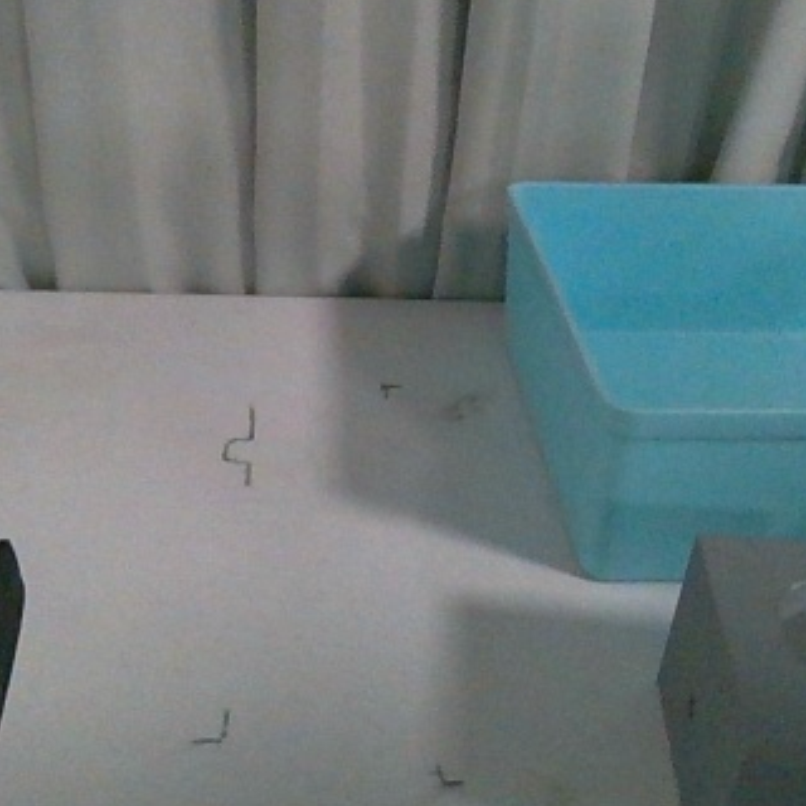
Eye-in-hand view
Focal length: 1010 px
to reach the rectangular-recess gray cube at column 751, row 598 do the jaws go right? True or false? true
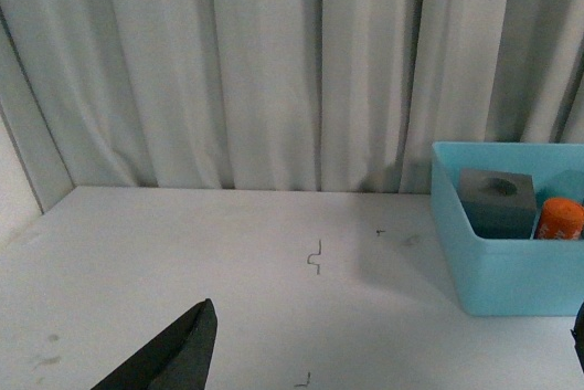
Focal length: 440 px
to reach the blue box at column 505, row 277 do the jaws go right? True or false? true
